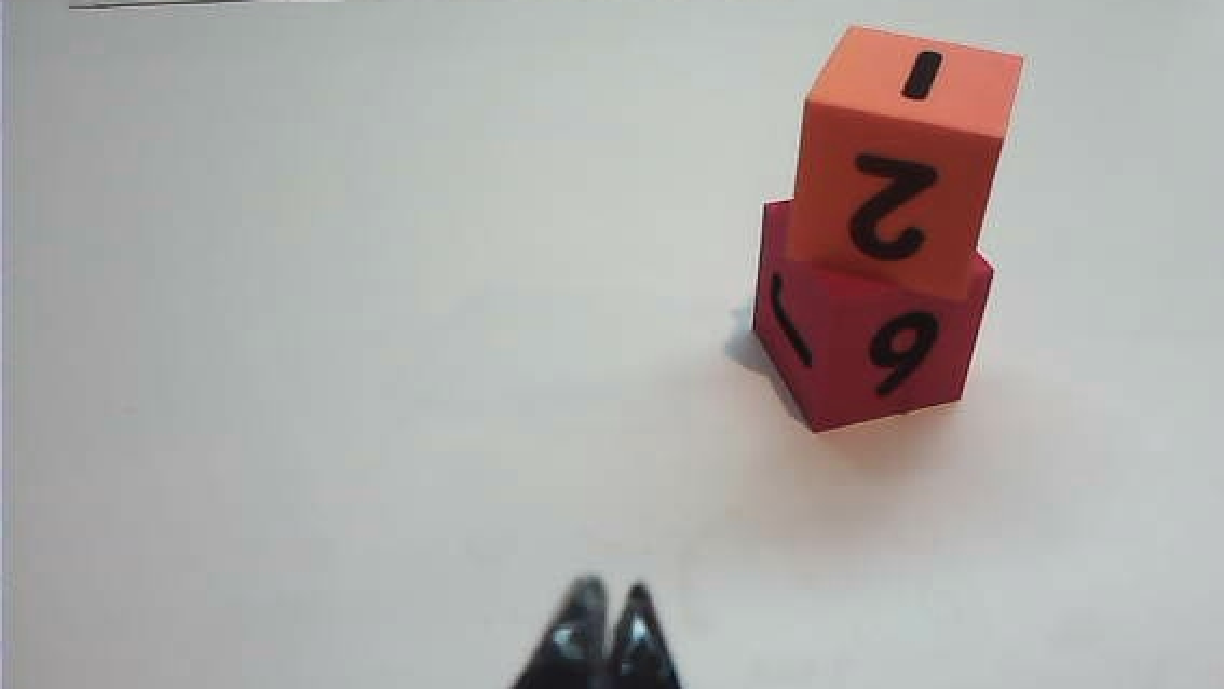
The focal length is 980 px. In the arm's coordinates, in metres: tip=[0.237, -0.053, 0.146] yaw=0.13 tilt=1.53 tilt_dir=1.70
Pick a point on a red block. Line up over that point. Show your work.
Red block: pixel (875, 335)
Going straight down, the gripper lands: below the image
Gap right in the image ≈ 0.056 m
Gap up in the image ≈ 0.160 m
Image right, in the arm's axes = (cos(yaw), sin(yaw)) = (cos(0.13), sin(0.13)) = (0.992, 0.130)
Image up, in the arm's axes = (-sin(yaw), cos(yaw)) = (-0.130, 0.992)
Move = gap right · image right + gap up · image up = 0.056 · (0.992, 0.130) + 0.160 · (-0.130, 0.992) = (0.035, 0.166) m
Goal = tip + move = (0.237, -0.053) + (0.035, 0.166) = (0.272, 0.113) m
Distance to move = √(0.035² + 0.166²) = 0.170 m
Already lined up (within 0.02 m)? 0.170 ≥ 0.02, so no
